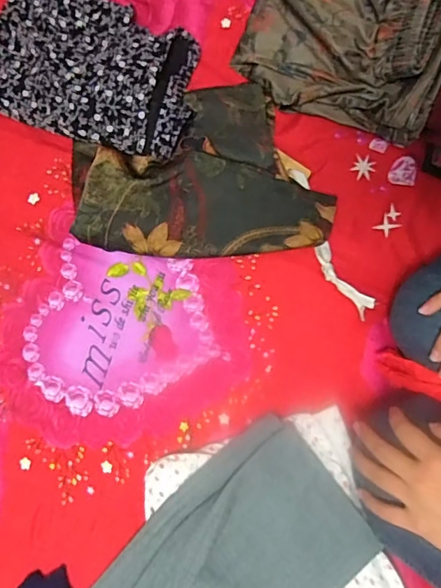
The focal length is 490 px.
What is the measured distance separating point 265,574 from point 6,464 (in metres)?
0.298

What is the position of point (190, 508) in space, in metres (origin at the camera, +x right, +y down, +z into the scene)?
(-0.032, 0.221, 0.530)

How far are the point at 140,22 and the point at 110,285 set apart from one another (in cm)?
35.2

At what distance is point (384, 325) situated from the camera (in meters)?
0.575

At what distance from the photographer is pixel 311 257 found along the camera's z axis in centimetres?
57.3

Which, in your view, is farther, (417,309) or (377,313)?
(377,313)

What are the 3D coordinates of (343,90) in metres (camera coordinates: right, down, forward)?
(0.147, -0.246, 0.578)

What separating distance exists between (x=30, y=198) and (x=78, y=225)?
93 mm

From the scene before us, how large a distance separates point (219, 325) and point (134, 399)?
125mm

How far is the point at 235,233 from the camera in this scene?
56.4cm

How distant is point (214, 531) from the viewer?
50.6 centimetres

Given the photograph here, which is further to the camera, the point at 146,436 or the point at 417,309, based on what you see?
the point at 146,436

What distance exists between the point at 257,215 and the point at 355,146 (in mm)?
156

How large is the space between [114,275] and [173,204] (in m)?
0.109

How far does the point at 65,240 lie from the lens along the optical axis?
0.577 meters

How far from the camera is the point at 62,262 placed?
576mm

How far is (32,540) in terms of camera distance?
542 mm

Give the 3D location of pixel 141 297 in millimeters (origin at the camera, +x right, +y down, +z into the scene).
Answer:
(-92, 3, 569)

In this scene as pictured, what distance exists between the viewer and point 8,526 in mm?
545

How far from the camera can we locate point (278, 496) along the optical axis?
0.532 m
